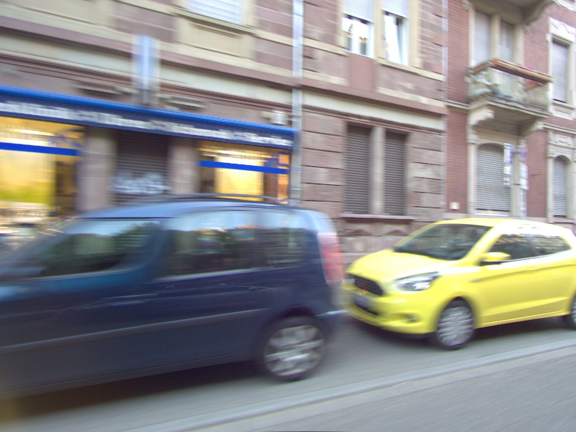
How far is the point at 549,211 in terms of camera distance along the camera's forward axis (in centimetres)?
1125

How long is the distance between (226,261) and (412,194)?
5.79 m

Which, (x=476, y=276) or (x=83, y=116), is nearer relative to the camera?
(x=476, y=276)

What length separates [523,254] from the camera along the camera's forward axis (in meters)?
4.59

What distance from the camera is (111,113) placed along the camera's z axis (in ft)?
19.9

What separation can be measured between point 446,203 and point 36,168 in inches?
354

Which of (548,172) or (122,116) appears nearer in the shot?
(122,116)

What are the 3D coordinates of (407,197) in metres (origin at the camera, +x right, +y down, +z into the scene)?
(2.94, -0.44, 8.56)

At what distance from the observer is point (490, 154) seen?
10.2 m

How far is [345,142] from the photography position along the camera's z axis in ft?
26.4

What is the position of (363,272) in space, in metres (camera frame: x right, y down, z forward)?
(0.95, 0.68, 4.38)

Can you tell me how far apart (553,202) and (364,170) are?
7.61 m

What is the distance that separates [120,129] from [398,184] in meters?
6.15

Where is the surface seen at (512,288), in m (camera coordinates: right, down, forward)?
(2.87, 0.89, 4.38)

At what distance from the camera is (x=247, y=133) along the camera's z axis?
6915 millimetres

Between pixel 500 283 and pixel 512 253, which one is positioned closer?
pixel 500 283

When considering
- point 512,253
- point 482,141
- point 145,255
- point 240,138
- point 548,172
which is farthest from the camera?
point 548,172

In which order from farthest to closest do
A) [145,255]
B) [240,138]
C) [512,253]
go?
[240,138], [512,253], [145,255]

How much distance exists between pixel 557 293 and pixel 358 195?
4.31 metres

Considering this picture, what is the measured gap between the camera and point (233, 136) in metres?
6.82

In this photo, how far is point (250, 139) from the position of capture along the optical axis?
6.92m

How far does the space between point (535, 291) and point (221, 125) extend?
5666 mm

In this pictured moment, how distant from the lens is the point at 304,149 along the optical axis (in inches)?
292
